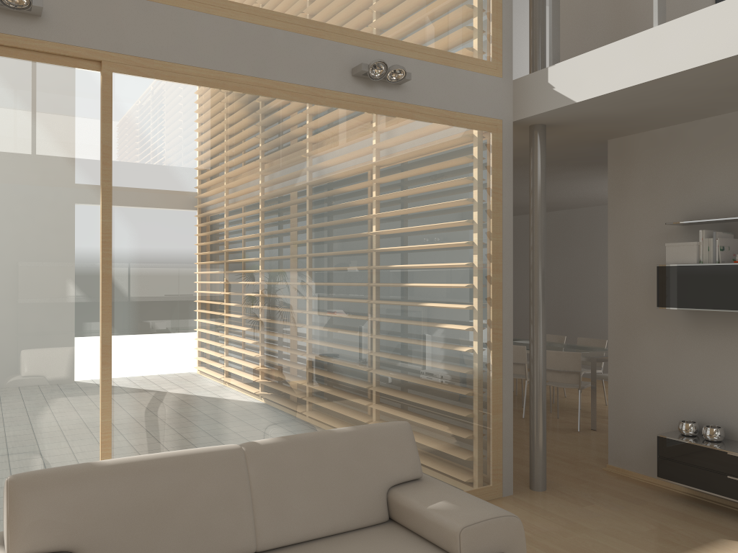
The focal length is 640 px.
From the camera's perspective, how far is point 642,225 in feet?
16.3

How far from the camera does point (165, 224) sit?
335cm

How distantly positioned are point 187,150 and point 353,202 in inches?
41.2

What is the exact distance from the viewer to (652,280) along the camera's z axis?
4.88 meters

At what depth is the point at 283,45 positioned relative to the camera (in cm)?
370

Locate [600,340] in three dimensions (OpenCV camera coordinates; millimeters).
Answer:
(2884, 803, 7955)

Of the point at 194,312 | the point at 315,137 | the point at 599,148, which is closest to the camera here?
the point at 194,312

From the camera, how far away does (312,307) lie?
149 inches

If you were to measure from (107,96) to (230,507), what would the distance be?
2082mm

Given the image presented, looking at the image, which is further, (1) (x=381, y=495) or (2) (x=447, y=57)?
(2) (x=447, y=57)

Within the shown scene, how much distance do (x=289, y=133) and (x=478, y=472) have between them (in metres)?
2.62

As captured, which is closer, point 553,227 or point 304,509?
point 304,509

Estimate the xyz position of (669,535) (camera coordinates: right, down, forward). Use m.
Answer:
(1.83, 1.57, 3.88)

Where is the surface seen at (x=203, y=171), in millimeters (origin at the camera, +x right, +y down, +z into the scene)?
(-895, -567, 3458)

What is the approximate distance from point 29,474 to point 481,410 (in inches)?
116

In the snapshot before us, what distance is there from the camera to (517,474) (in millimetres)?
5083

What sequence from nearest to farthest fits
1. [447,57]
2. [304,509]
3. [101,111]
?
[304,509]
[101,111]
[447,57]

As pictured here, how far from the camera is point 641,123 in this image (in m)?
4.68

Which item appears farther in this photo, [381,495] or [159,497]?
[381,495]

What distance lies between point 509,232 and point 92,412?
296 centimetres

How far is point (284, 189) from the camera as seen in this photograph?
3703mm

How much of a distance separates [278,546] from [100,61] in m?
2.47

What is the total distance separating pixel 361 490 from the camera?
9.54ft
